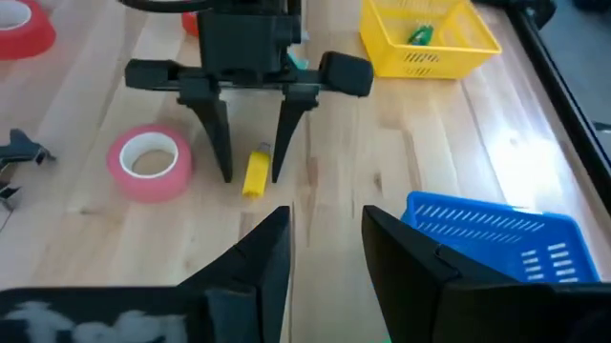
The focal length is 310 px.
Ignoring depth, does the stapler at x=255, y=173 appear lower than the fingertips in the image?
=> no
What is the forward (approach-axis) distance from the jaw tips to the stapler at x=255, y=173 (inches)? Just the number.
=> 5.8
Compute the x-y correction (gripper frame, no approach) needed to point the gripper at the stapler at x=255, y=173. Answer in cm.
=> left: 5.1; down: 3.9
